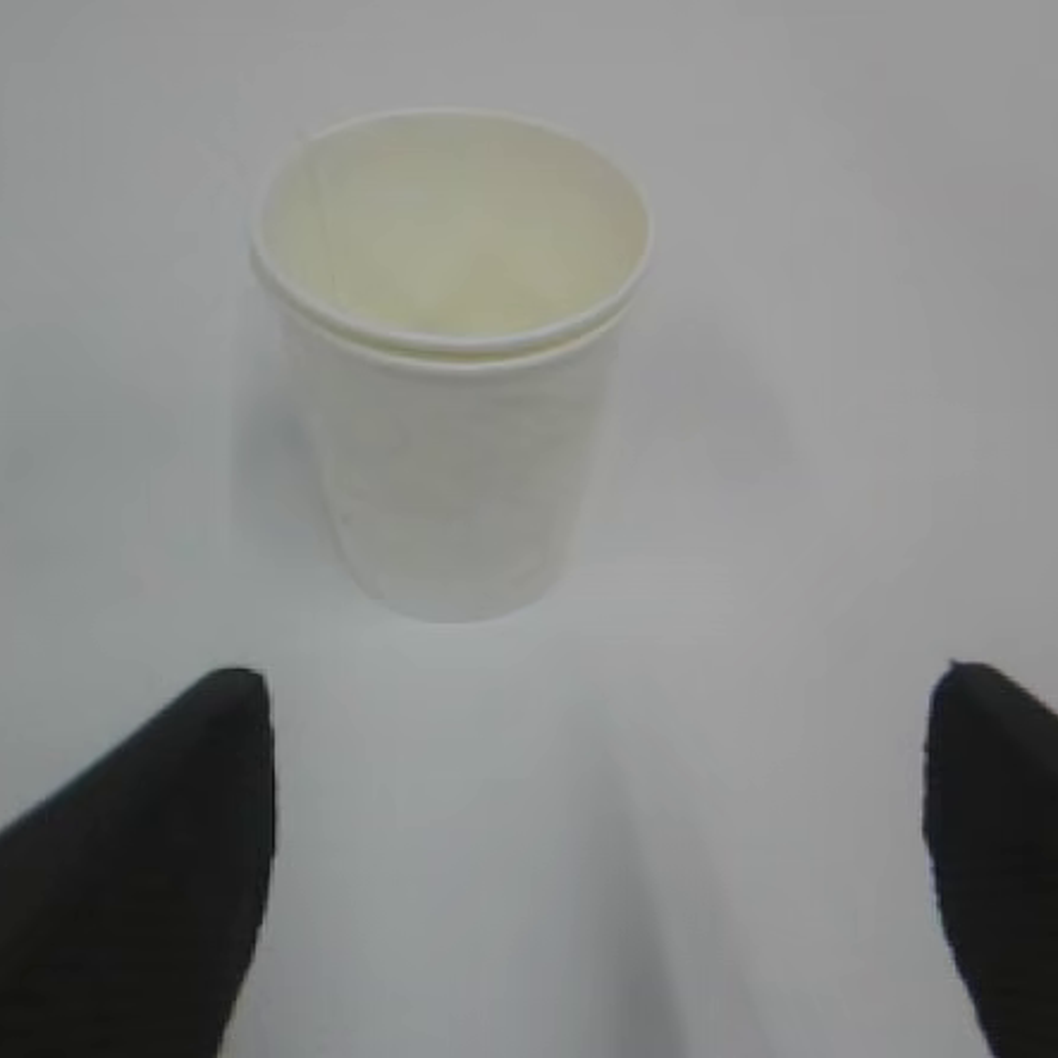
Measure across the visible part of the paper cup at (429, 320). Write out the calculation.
True size ~ 10.0 cm
Endpoints: (358, 581), (486, 113)
Apparent size = sqrt((486 - 358)**2 + (581 - 113)**2) = 485 px
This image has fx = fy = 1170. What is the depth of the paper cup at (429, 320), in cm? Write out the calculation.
Distance = focal length * true size / apparent size = 1170 * 10.0 / 485 = 24.1 cm
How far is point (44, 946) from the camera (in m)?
0.073
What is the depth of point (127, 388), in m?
0.295
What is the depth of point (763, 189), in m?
0.382
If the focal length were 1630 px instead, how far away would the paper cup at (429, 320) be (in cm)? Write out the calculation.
Distance = focal length * true size / apparent size = 1630 * 10.0 / 485 = 33.6 cm
